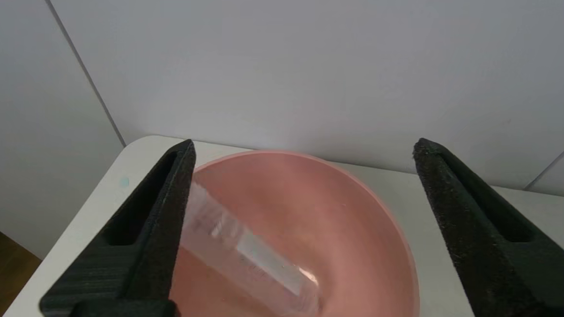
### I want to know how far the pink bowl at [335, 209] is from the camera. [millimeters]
211

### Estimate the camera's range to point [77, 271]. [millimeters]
66

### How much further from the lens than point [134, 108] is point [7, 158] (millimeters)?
108

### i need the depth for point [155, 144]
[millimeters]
314

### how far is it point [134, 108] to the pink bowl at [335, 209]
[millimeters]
208

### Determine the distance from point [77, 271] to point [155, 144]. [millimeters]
264

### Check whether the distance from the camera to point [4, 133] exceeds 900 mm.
nope

